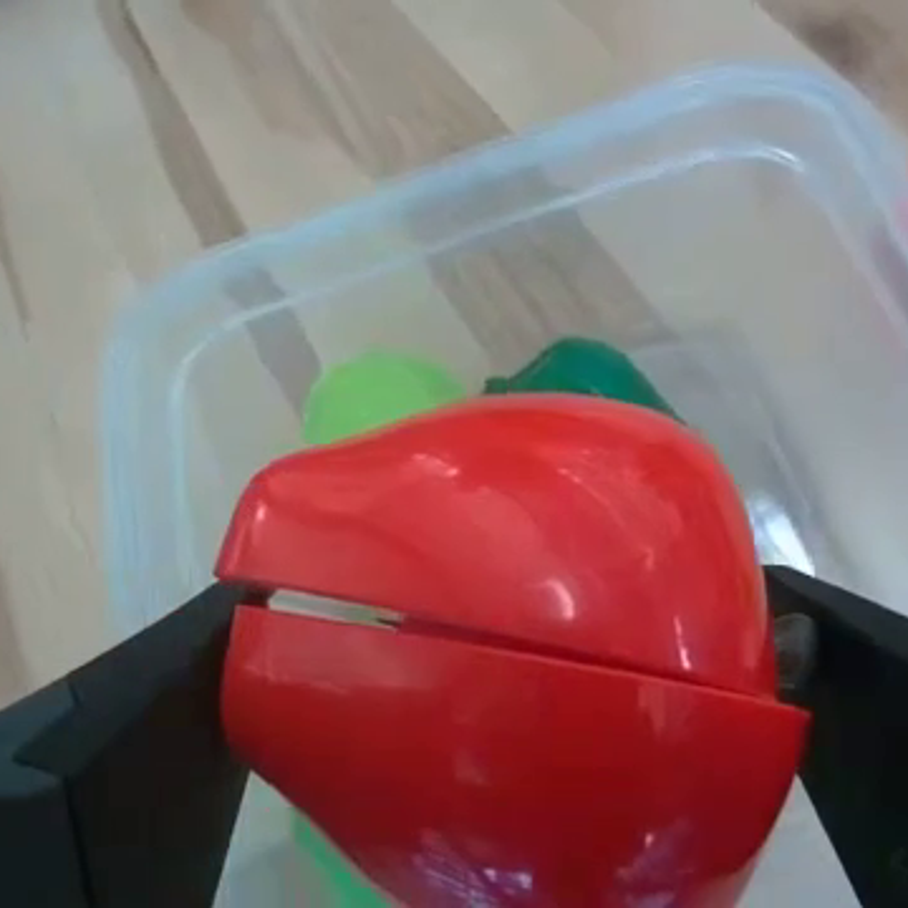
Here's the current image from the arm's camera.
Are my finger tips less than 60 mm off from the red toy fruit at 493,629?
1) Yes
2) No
1
